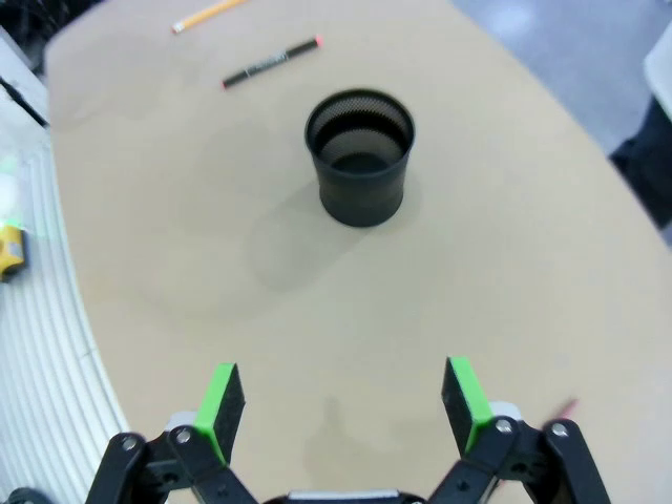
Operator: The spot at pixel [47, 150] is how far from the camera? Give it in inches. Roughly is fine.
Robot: 24 inches
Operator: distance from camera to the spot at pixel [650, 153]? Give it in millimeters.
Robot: 607 millimeters
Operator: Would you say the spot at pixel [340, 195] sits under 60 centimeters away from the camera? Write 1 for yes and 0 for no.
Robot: 1
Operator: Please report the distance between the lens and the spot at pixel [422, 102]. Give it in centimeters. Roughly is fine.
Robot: 39 centimeters
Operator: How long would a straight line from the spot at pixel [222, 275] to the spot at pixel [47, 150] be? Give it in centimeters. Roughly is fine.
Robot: 60 centimeters
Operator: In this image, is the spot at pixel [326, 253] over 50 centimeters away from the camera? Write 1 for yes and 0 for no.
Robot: 0
